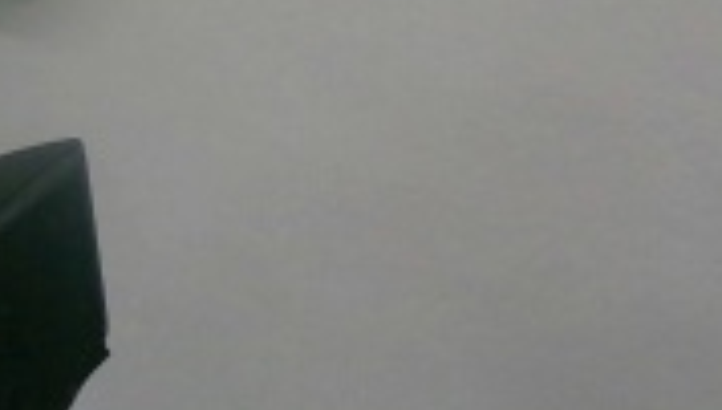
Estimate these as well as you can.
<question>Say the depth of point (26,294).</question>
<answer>About 8.1 centimeters.</answer>
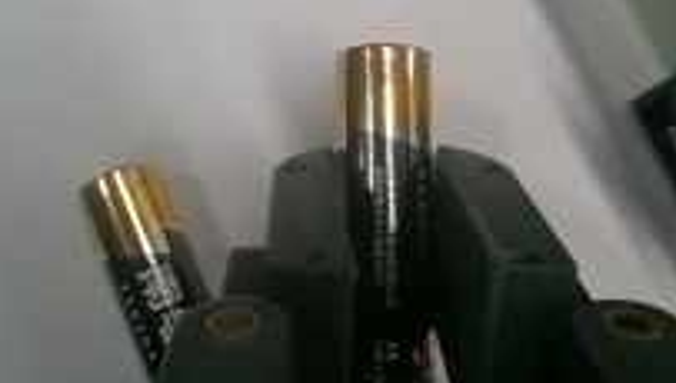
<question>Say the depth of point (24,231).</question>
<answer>About 12.7 centimeters.</answer>
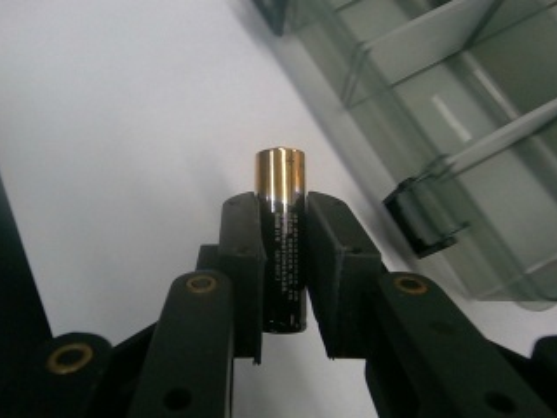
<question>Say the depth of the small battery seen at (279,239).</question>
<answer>About 9.8 centimeters.</answer>
